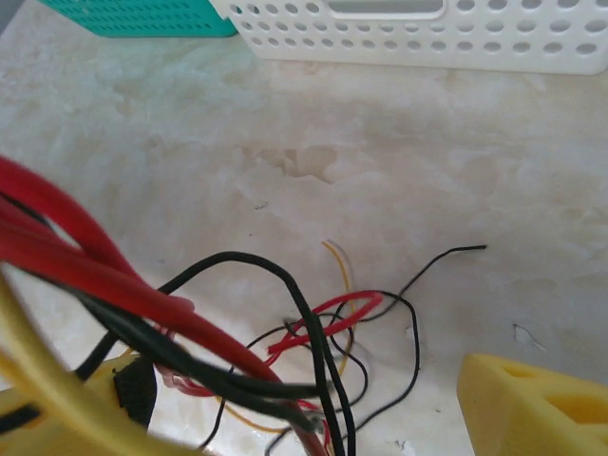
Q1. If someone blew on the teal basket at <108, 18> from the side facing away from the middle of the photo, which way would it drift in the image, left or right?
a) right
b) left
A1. a

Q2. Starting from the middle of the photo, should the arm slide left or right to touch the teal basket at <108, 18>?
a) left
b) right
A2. a

